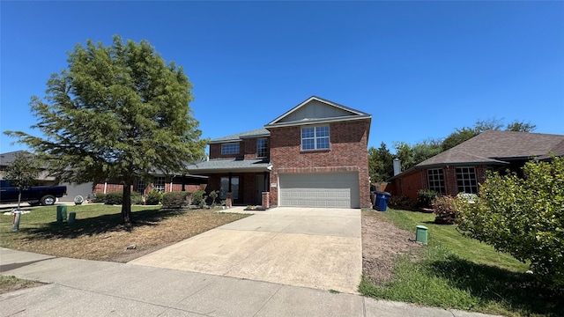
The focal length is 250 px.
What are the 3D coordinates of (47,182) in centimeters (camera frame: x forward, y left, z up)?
(2559, 2408, -249)

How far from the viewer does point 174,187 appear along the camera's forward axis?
2525 cm

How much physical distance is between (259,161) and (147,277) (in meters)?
14.2

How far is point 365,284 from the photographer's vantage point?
4.79 m

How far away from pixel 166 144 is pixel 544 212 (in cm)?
1127

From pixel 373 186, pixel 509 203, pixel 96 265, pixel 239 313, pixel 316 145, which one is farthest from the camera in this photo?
pixel 373 186

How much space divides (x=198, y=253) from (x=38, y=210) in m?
18.7

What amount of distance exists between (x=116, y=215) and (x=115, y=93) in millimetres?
8595

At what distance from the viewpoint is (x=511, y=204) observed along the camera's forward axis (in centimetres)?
470

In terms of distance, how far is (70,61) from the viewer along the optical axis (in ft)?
33.9

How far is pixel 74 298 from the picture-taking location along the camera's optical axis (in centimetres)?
448

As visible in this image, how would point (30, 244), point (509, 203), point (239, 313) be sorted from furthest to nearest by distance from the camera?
1. point (30, 244)
2. point (509, 203)
3. point (239, 313)

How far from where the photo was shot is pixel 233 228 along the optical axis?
1026 cm

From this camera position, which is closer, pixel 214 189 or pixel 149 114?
pixel 149 114

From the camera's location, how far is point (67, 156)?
932cm

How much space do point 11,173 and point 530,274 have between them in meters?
25.9

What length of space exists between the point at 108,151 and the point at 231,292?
850cm

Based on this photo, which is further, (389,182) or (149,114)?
(389,182)

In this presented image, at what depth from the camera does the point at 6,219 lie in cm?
1436

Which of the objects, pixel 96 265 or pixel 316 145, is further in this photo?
pixel 316 145

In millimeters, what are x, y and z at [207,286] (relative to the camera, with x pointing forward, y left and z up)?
(4891, 1459, -2513)

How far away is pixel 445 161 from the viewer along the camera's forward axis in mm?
15945

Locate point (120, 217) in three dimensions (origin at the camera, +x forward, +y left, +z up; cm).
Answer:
(1380, 894, -324)
